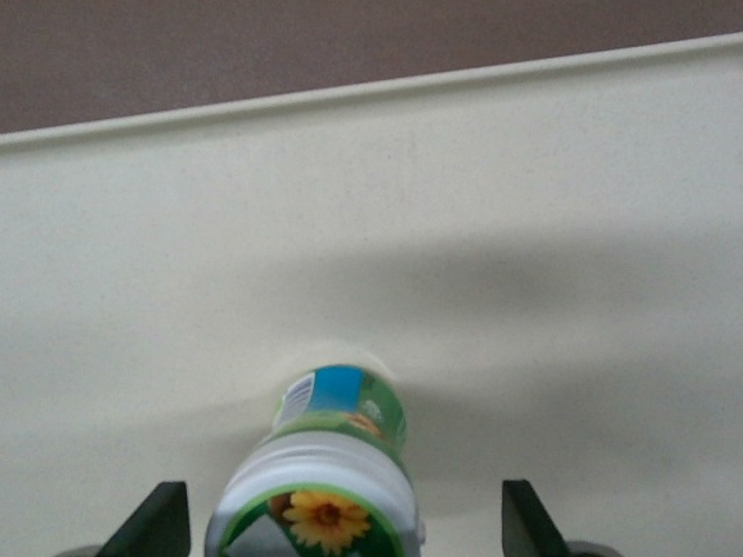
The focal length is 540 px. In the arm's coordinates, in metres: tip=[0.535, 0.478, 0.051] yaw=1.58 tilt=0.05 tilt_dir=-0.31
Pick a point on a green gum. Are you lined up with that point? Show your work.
Green gum: pixel (325, 523)
Going straight down, the gripper lands at: (347, 484)
Gap right in the image ≈ -0.002 m
Gap up in the image ≈ 0.005 m (measured in the arm's xy plane; from this camera angle, the point appears below the landing spot)
Image right, in the arm's axes = (cos(yaw), sin(yaw)) = (cos(1.58), sin(1.58)) = (-0.009, 1.000)
Image up, in the arm's axes = (-sin(yaw), cos(yaw)) = (-1.000, -0.009)
Move = gap right × image right + gap up × image up = -0.002 × (-0.009, 1.000) + 0.005 × (-1.000, -0.009) = (-0.005, -0.002) m
New position = tip + move = (0.535, 0.478) + (-0.005, -0.002) = (0.530, 0.476) m
Length of the move = √((-0.005)² + (-0.002)²) = 0.005 m
Lined up (within 0.02 m)? 0.005 < 0.02, so yes
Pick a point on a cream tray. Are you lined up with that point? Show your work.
Cream tray: pixel (555, 178)
Going straight down, the gripper lands at: (347, 484)
Gap right in the image ≈ 0.075 m
Gap up in the image ≈ 0.087 m
Image right, in the arm's axes = (cos(yaw), sin(yaw)) = (cos(1.58), sin(1.58)) = (-0.009, 1.000)
Image up, in the arm's axes = (-sin(yaw), cos(yaw)) = (-1.000, -0.009)
Move = gap right × image right + gap up × image up = 0.075 × (-0.009, 1.000) + 0.087 × (-1.000, -0.009) = (-0.088, 0.074) m
New position = tip + move = (0.535, 0.478) + (-0.088, 0.074) = (0.447, 0.552) m
Length of the move = √((-0.088)² + 0.074²) = 0.115 m
Lined up (within 0.02 m)? 0.115 ≥ 0.02, so no
